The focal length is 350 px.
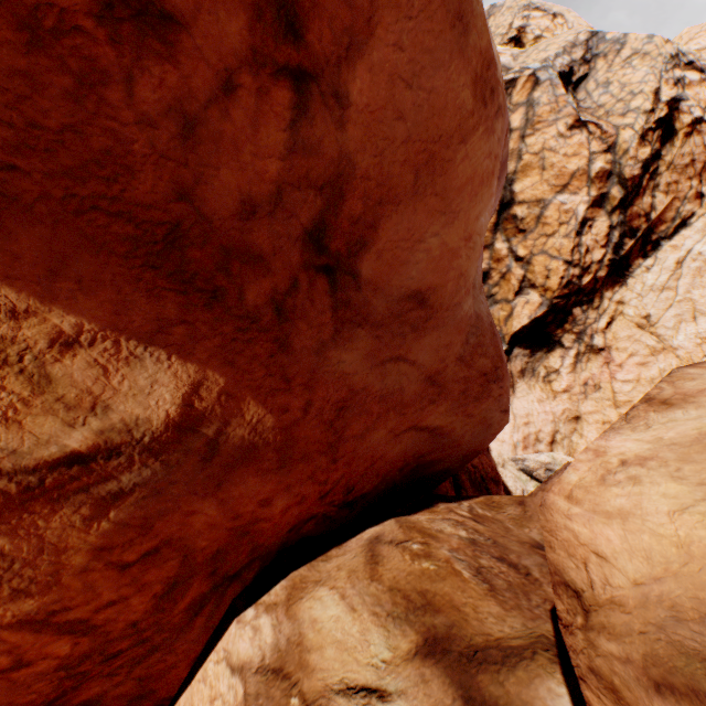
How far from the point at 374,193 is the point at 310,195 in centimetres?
66

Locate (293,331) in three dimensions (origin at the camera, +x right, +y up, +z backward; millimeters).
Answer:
(-566, 206, -3387)

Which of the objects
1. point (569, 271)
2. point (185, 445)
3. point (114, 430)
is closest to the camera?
point (114, 430)

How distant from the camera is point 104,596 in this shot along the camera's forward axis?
10.3ft

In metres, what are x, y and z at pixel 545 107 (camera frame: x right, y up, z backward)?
(10.40, 13.25, -19.06)

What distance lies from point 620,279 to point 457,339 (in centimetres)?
2193

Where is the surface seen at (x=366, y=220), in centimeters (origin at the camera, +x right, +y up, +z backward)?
(13, 129, -344)

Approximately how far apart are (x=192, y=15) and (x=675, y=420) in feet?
12.4

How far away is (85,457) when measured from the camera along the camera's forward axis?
2654 millimetres

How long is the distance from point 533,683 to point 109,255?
4271 mm

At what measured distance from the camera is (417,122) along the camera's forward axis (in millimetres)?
3125

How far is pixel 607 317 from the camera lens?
69.9 feet

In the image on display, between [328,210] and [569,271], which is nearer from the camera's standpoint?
[328,210]

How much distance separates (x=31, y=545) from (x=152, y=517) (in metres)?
0.79

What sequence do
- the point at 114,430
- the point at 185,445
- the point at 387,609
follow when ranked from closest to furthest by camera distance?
the point at 114,430 < the point at 185,445 < the point at 387,609

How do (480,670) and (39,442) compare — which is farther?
(480,670)

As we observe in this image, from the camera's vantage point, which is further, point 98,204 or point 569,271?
point 569,271

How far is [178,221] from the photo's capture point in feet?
8.43

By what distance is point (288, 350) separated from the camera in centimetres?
339

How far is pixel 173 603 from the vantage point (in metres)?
3.71

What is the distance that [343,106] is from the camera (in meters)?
2.72

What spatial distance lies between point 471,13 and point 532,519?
6.12 m

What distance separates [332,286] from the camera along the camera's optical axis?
11.7 feet
